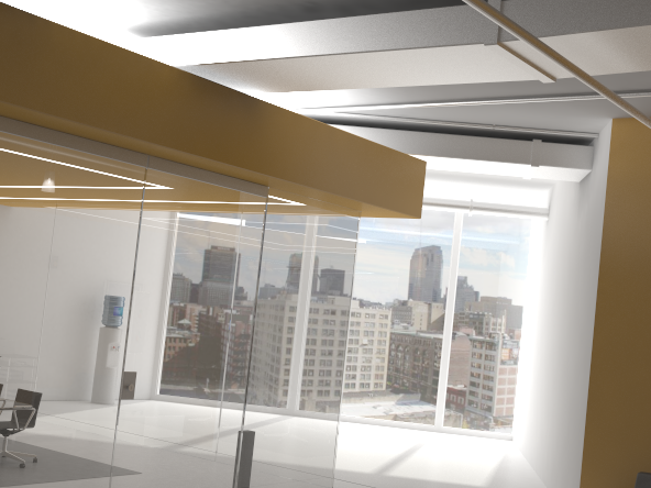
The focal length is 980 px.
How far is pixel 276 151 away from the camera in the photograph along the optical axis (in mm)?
9523

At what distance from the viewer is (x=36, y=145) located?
25.9 ft

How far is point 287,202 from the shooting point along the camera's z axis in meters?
10.5

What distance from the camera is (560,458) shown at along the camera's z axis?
39.7ft

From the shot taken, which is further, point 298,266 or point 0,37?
point 298,266

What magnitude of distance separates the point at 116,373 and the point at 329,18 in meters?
3.61

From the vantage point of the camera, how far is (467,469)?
14.0 m

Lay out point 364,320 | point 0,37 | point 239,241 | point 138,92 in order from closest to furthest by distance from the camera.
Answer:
point 0,37, point 138,92, point 239,241, point 364,320

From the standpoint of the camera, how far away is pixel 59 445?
322 inches

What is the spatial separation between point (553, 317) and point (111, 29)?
785 cm

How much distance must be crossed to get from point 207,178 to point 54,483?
10.4 ft

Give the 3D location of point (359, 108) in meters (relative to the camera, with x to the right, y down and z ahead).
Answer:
(0.39, -1.59, 11.46)

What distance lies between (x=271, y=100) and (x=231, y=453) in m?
4.09

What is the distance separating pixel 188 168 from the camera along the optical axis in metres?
9.27

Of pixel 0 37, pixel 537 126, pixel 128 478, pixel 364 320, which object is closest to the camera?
pixel 0 37

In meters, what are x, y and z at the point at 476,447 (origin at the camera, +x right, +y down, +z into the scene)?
(2.61, 3.53, 16.76)

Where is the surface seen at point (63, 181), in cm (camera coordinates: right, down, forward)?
(-217, -51, 811)

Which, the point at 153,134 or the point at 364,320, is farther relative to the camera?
the point at 364,320

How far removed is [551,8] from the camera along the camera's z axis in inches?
259

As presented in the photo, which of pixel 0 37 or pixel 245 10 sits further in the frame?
pixel 245 10

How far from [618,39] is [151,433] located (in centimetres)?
537

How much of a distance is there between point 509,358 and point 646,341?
8414 millimetres

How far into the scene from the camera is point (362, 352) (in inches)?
744
